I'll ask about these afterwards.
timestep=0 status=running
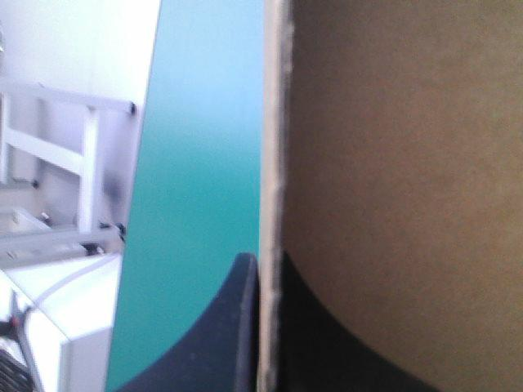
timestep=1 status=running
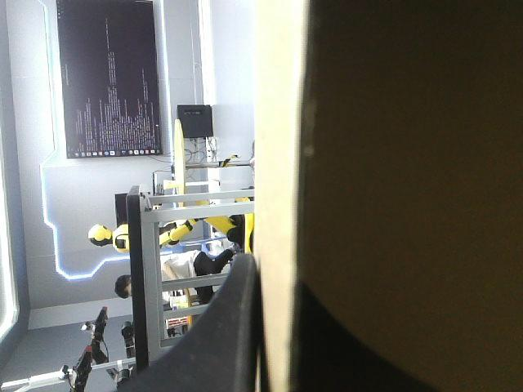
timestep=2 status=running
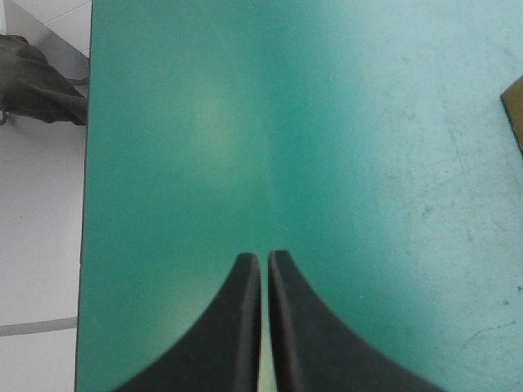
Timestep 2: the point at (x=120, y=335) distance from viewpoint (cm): 36.8
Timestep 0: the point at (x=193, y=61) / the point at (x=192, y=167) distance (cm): 9.9
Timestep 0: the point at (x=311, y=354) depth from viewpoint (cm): 6.8
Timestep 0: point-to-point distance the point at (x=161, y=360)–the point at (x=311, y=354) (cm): 2.5
